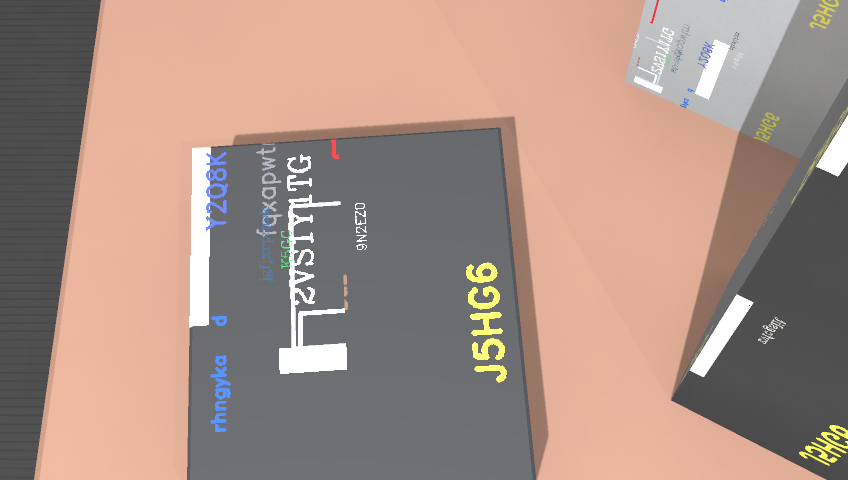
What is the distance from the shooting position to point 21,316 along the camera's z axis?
116.5cm

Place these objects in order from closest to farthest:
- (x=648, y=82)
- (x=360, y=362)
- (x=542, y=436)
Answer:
(x=360, y=362) < (x=542, y=436) < (x=648, y=82)

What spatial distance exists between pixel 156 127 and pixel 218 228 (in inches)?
2.26

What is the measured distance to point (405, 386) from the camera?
0.828ft

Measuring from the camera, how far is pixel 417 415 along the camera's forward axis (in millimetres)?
250

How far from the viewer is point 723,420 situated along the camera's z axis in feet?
0.895

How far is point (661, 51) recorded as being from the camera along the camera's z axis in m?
0.294

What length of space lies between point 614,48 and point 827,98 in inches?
2.47

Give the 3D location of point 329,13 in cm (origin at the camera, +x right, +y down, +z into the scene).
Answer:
(-2.6, -6.2, 32.6)

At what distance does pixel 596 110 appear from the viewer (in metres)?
0.312

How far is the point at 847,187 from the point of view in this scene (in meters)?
0.168

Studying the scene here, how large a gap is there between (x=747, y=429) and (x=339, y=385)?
94mm

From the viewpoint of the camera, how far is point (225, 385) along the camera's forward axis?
0.253m

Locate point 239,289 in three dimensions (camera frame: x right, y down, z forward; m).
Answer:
(-0.041, 0.011, 0.262)

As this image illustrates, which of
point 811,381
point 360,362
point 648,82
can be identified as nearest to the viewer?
point 811,381

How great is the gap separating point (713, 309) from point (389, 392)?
0.288 ft

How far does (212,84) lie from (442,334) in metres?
0.106

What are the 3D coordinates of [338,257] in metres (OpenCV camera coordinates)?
(-0.019, 0.004, 0.265)

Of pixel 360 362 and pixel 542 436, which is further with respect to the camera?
pixel 542 436

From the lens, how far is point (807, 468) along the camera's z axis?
0.890ft

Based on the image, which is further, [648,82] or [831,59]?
[648,82]

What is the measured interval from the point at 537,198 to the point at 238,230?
7.9 centimetres
